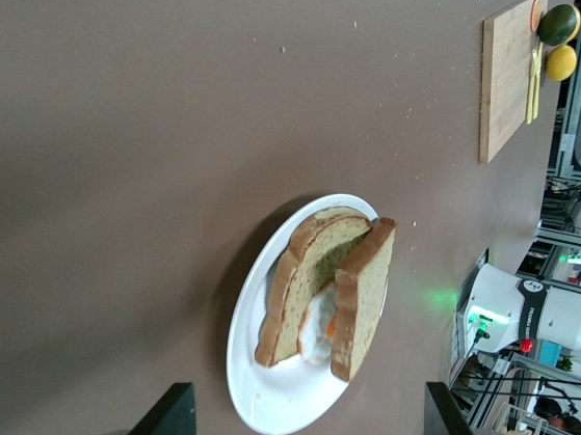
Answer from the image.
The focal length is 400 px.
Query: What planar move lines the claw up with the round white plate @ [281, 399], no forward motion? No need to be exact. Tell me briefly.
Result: Slide 4 centimetres left and 11 centimetres down.
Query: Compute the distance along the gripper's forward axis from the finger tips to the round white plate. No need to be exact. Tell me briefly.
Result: 21 centimetres forward.
